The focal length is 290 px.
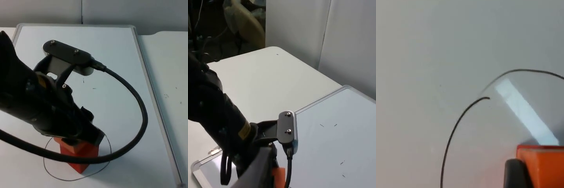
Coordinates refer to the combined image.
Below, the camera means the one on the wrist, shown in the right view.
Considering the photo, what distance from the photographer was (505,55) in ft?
0.67

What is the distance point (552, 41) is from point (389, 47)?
0.376ft

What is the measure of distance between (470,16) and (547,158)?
0.467 feet

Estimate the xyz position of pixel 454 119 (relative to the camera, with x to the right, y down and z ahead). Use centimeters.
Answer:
(-1.0, 1.7, 19.3)

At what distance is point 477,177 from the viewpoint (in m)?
0.19

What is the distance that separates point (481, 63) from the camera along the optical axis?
0.20 meters

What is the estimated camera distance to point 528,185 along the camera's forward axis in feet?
0.31

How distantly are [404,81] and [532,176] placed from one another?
12.3cm

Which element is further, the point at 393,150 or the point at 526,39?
the point at 526,39

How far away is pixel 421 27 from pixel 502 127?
0.09m

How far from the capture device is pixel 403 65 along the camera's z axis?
0.648ft

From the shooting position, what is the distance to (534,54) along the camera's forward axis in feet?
0.68

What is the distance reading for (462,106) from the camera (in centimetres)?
19.5

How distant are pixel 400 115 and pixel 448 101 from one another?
3.3 cm

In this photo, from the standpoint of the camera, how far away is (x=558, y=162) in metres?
0.09

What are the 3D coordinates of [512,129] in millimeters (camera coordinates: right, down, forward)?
(29, 24, 196)

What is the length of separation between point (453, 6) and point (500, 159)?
111 millimetres

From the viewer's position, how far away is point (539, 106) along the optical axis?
0.657ft

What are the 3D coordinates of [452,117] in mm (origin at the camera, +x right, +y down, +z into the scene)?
(-11, 16, 193)
